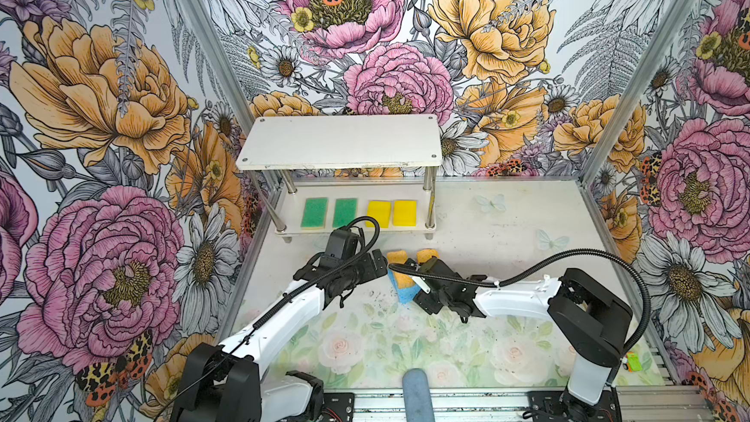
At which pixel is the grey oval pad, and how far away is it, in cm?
(419, 401), 73.6 cm
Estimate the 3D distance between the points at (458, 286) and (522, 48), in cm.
68.7
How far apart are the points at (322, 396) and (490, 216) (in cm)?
73.4
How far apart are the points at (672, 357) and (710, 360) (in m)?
0.122
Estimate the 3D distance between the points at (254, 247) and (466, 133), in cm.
82.0
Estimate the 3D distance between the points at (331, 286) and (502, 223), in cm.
68.6
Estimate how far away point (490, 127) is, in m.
1.122
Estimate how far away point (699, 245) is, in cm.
79.0
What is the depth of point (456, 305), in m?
0.679
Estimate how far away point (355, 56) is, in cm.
93.6
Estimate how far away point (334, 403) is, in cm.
75.8
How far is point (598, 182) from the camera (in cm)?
122.4
